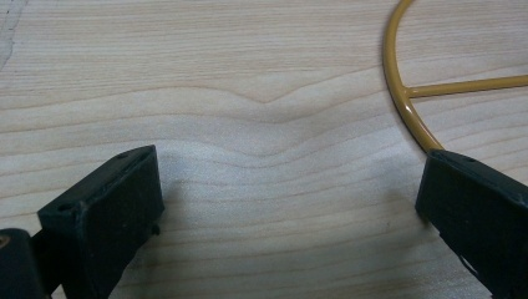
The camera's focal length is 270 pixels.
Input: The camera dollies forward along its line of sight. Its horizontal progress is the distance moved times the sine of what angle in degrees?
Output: 24°
